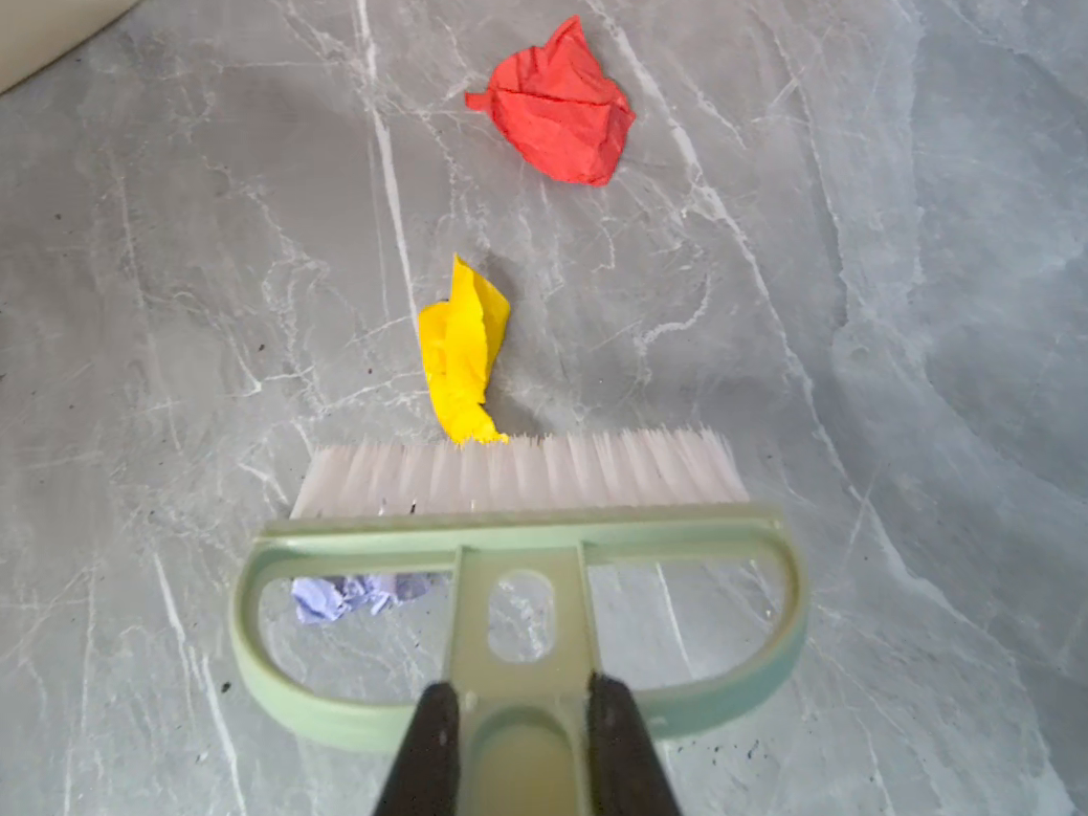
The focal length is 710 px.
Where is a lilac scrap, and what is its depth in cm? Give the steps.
Position in the image: (322, 609)
Opposite edges: (296, 601), (420, 596)
Apparent span = √((420 − 296)² + (601 − 596)²) = 124 px
Actual span ≈ 4.3 cm
Depth = focal length × actual span ÷ apparent span = 710 × 4.3 ÷ 124 = 24.6 cm
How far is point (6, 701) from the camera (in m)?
0.246
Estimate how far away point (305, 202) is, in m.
0.312
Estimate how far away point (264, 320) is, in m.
0.293
